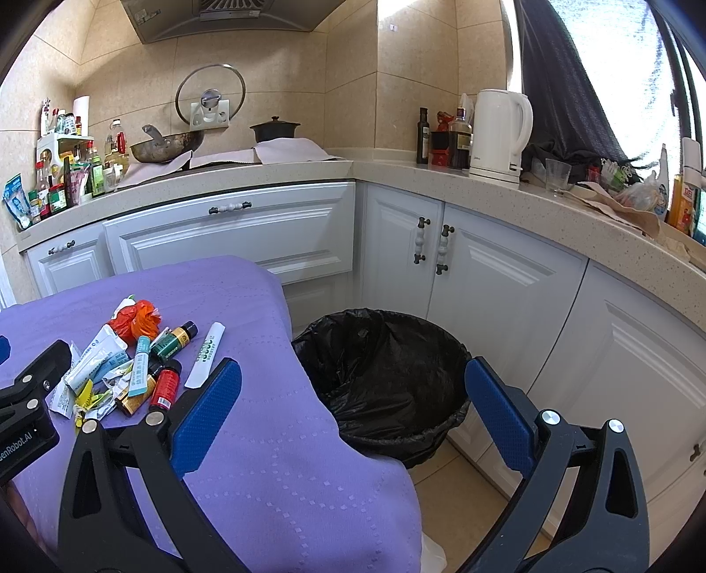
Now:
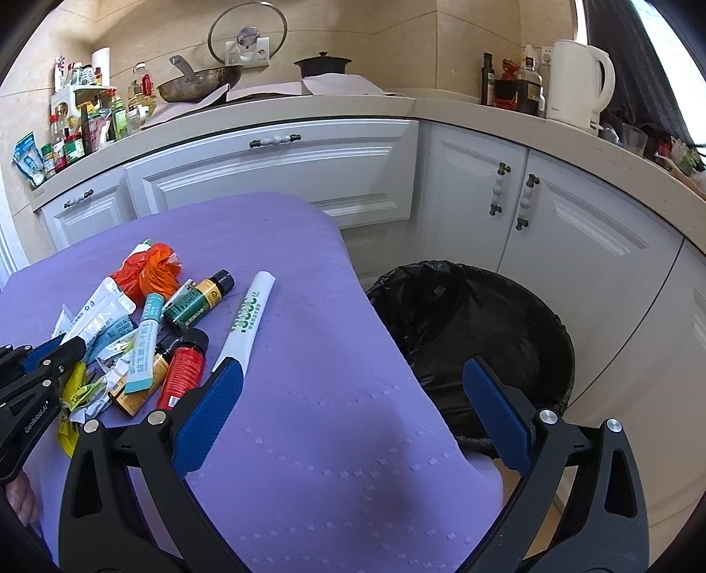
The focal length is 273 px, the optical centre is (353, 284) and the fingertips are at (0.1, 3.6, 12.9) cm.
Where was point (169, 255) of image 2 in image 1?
[153, 310]
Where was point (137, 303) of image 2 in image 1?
[129, 342]
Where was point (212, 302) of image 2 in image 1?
[183, 343]
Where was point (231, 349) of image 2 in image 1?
[196, 373]
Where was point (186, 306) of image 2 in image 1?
[166, 345]
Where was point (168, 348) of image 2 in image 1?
[155, 371]
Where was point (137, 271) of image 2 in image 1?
[128, 320]
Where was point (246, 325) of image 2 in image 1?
[206, 357]
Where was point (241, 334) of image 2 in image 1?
[202, 363]
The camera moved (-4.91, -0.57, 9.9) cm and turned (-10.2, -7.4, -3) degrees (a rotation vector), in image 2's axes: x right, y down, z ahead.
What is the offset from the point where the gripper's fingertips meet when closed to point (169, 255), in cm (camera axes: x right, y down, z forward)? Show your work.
In image 1: (153, 310)
Lens distortion: too large to triangulate
Depth ≈ 18.8 cm
Right of the camera ≈ -15.3 cm
Down from the camera ≈ -2.4 cm
Offset = (right, down, depth) - fingertips = (-15.3, -2.4, 18.8) - (0.1, 3.6, 12.9) = (-15.4, -6.0, 5.9) cm
Would the fingertips close on that exact spot? no
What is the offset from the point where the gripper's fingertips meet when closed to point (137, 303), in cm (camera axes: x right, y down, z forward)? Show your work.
In image 1: (129, 342)
Lens distortion: too large to triangulate
Depth ≈ 19.8 cm
Right of the camera ≈ -20.5 cm
Down from the camera ≈ 1.8 cm
Offset = (right, down, depth) - fingertips = (-20.5, 1.8, 19.8) - (0.1, 3.6, 12.9) = (-20.6, -1.8, 6.9) cm
Would the fingertips close on that exact spot? no
